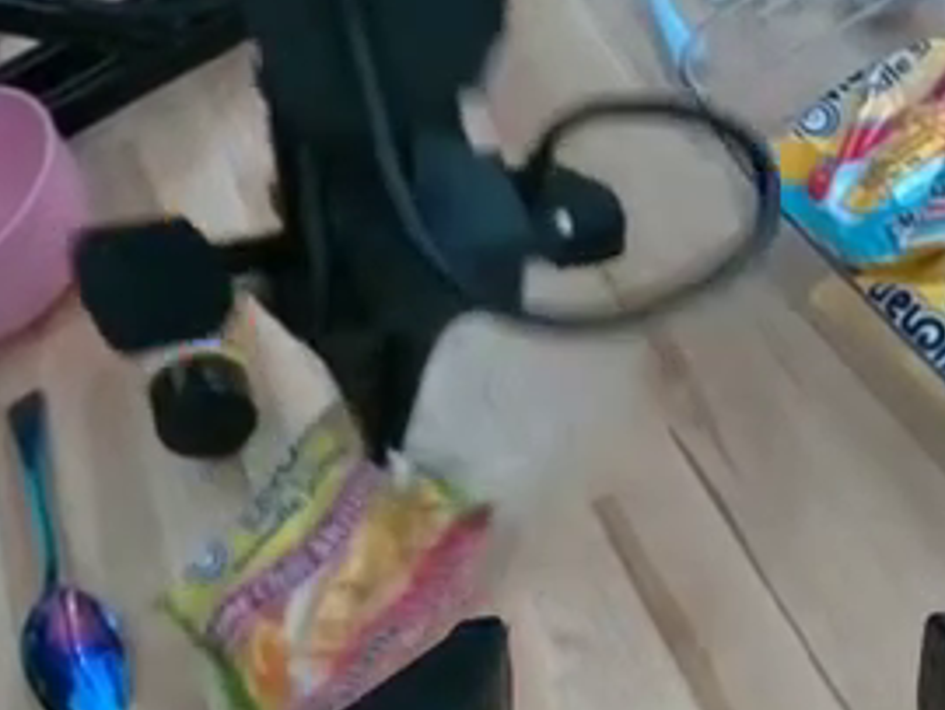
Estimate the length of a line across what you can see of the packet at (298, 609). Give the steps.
True size ~ 10.8 cm
Endpoints: (225, 683), (428, 481)
Apparent size = sqrt((428 - 225)**2 + (683 - 481)**2) = 286 px
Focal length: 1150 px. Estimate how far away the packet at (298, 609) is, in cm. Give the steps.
Depth = focal length * true size / apparent size = 1150 * 10.8 / 286 = 43.4 cm
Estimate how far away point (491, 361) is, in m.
0.518
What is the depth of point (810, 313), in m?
0.488
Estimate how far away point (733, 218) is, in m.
0.522
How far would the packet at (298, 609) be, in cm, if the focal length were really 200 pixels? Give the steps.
Depth = focal length * true size / apparent size = 200 * 10.8 / 286 = 7.6 cm
